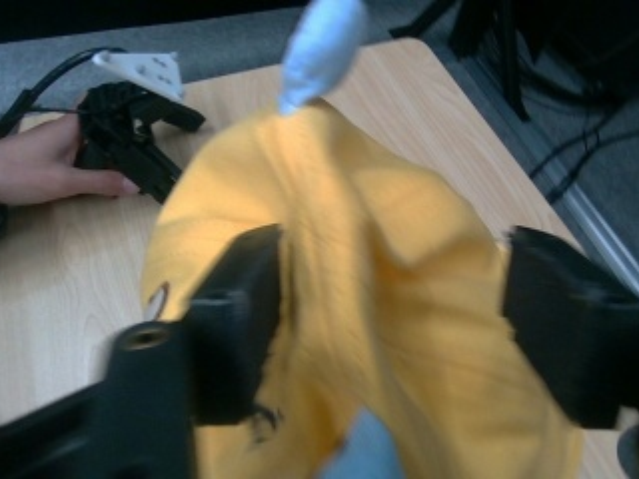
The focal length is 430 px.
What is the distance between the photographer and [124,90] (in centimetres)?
37.3

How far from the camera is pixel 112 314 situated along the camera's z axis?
0.39 m

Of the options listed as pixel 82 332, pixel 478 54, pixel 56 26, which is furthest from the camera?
pixel 478 54

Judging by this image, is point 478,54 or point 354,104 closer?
point 354,104

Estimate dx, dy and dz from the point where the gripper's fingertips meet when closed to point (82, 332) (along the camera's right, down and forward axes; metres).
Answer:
(-0.215, 0.070, 0.266)

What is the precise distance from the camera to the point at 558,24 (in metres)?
1.21

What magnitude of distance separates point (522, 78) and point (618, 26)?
1.104 feet

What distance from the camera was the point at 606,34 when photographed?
115.2cm

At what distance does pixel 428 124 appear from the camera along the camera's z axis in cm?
51.8

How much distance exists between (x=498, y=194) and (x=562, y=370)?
43.7 cm

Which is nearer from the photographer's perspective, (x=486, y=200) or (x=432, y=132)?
(x=486, y=200)

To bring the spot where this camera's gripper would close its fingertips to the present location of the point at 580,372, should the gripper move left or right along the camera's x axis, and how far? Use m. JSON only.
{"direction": "right", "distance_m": 0.027}

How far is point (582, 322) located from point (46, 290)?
0.43 meters

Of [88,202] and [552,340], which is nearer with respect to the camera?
[552,340]

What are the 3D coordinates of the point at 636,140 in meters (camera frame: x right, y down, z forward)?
(1.055, -0.330, 1.364)

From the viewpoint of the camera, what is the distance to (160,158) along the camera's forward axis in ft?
1.29

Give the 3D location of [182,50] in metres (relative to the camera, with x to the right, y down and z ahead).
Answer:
(-0.398, -0.554, 1.298)

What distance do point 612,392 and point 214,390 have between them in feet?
0.22

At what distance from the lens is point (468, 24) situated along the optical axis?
54.95 inches

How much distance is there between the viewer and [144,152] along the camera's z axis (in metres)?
0.38

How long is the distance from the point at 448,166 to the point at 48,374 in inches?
16.96

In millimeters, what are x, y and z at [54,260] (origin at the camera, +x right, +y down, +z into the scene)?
(-238, 19, 407)

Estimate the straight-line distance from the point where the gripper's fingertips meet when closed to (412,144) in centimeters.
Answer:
41.7

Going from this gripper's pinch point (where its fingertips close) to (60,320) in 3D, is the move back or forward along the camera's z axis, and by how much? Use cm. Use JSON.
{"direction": "forward", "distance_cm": 27.0}

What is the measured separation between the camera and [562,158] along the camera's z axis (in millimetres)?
1306

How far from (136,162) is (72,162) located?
0.06m

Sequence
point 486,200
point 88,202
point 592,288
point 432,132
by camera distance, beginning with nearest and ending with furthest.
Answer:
point 592,288
point 88,202
point 486,200
point 432,132
